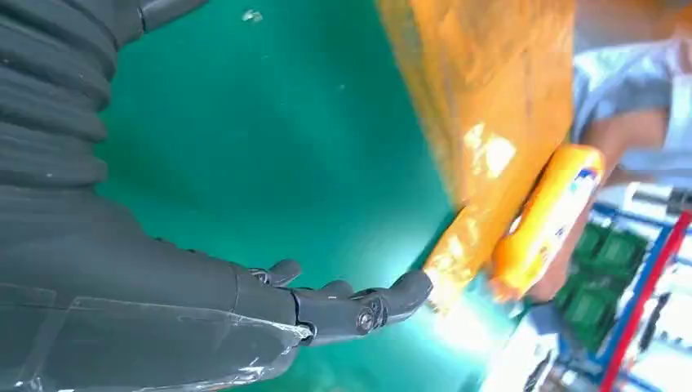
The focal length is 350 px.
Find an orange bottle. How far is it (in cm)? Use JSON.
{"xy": [525, 252], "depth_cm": 51.9}
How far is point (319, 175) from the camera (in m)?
0.292
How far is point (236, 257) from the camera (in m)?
0.260
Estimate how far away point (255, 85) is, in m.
0.234
